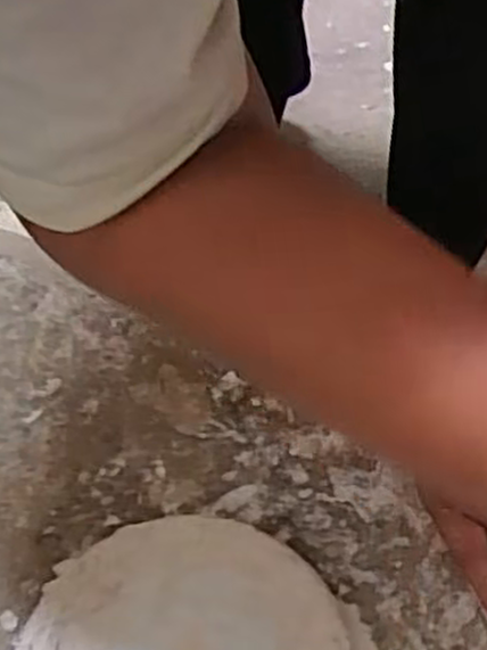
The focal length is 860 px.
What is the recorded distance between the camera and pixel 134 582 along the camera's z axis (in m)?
0.48

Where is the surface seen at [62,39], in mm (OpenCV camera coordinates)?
(-50, -78, 257)

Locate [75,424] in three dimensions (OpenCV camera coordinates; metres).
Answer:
(-0.104, 0.064, 0.544)

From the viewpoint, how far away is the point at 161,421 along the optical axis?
0.55 metres

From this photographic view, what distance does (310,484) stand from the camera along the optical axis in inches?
20.37

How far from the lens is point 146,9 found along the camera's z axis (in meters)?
0.26

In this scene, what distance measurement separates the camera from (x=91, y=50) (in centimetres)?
25.9

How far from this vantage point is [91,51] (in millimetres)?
259

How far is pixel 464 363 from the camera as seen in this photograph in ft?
0.84

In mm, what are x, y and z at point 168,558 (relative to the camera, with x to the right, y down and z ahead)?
(-42, 133, 477)

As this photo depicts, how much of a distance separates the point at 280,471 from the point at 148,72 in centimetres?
31.0

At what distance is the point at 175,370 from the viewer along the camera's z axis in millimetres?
564

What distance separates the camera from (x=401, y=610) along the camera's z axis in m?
0.47
